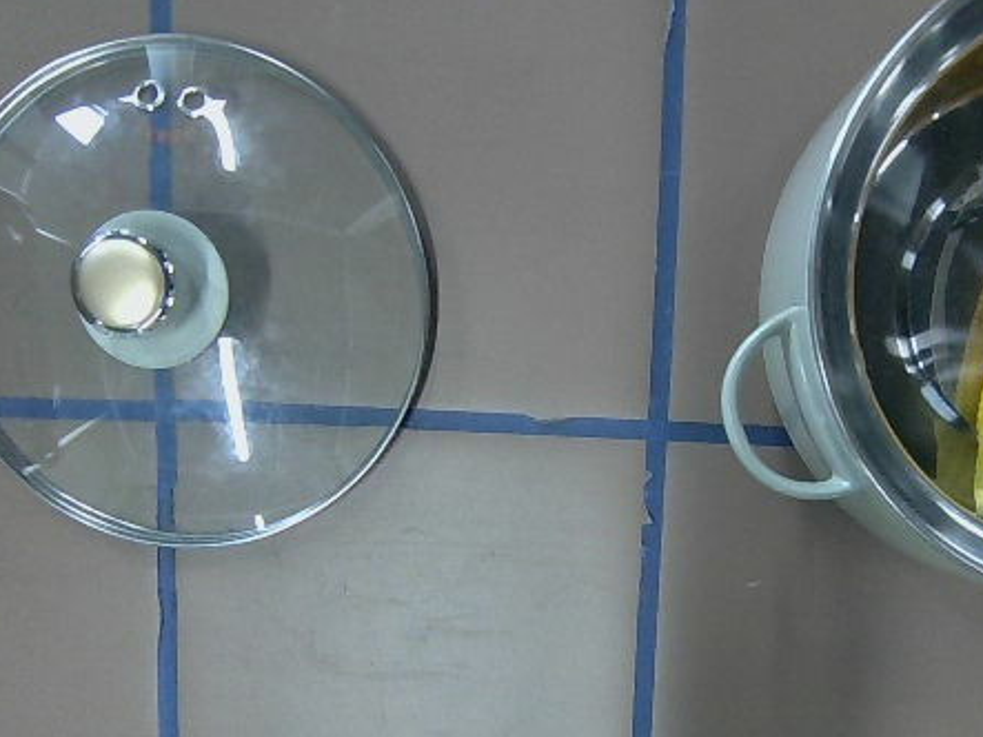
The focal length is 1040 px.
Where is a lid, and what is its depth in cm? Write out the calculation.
Pixel: (187, 291)
Endpoints: (184, 36), (184, 544)
Apparent size = 544 - 36 = 508 px
True size ≈ 23.9 cm
Depth = focal length × true size / apparent size = 1040 × 23.9 / 508 = 48.9 cm
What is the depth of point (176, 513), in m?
0.511
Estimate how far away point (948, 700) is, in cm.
52.1
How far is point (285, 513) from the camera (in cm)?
51.1
